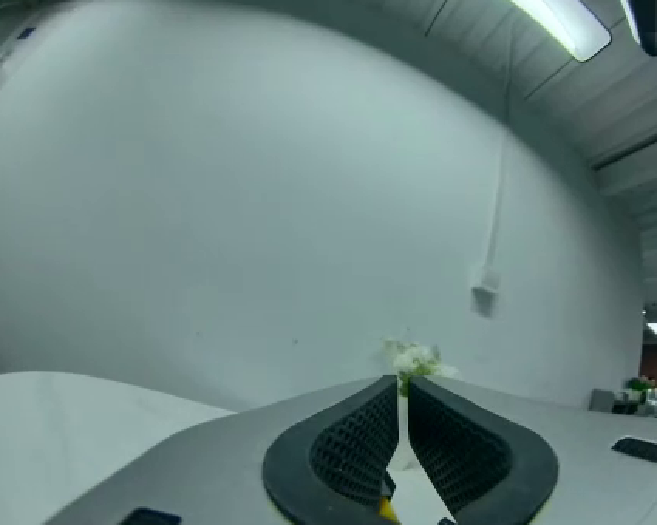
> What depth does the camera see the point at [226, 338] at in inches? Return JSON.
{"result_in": 23.4}
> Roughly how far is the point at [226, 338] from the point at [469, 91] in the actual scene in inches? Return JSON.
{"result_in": 54.7}
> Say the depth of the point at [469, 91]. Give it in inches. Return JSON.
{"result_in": 33.1}
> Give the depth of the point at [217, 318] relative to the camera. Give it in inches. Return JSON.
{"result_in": 23.7}
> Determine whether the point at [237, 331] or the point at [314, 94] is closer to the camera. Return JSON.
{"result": "point at [237, 331]"}
